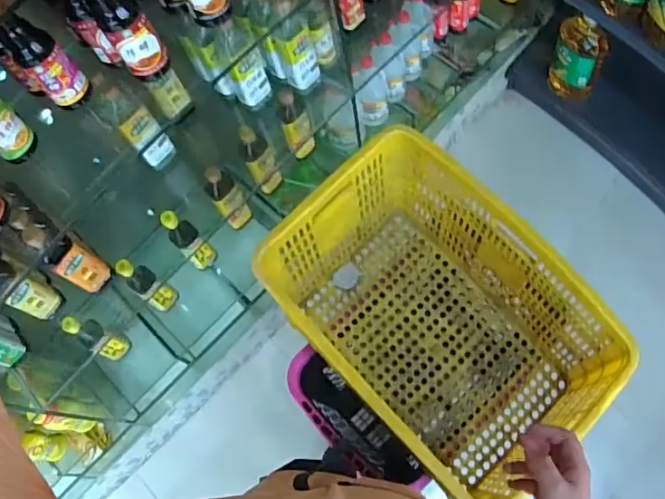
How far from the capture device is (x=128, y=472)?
1504 millimetres

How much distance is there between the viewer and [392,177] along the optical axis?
1068 mm

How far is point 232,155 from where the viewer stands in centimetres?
126.0

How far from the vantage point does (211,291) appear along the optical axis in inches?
55.72

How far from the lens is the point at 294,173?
1.515 metres

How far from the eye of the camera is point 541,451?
502mm

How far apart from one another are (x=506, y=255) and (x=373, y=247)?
333 millimetres

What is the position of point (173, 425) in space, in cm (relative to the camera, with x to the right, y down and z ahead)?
(-46.0, 51.9, 153.5)

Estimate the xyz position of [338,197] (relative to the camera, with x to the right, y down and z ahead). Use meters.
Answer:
(0.013, -0.089, 0.964)

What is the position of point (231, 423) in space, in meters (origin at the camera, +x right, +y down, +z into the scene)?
(-0.320, 0.564, 1.730)

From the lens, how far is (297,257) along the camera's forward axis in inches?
38.59

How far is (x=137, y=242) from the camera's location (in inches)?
55.22

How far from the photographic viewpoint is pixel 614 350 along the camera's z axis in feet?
2.697
